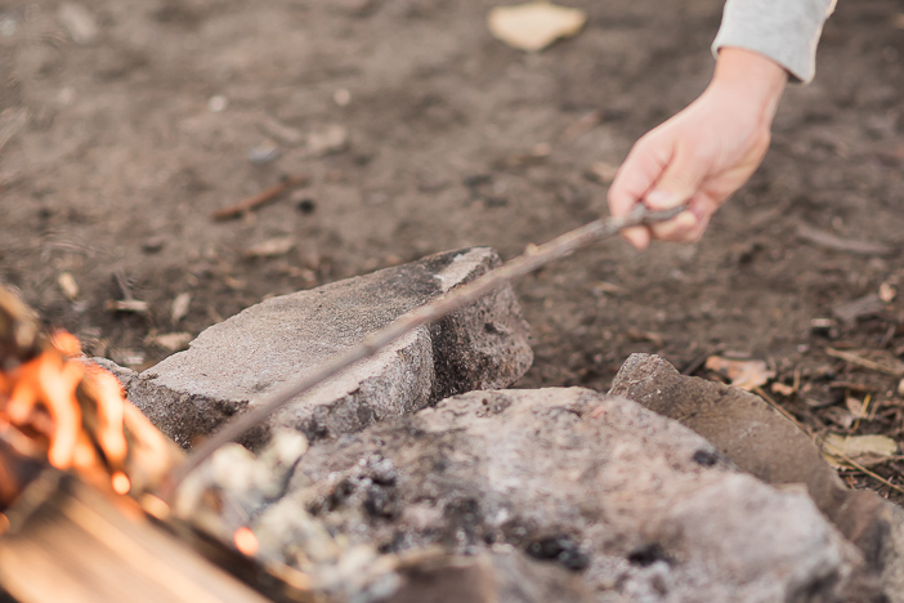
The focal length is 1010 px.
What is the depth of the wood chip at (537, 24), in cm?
400.8
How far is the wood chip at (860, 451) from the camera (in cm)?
232.4
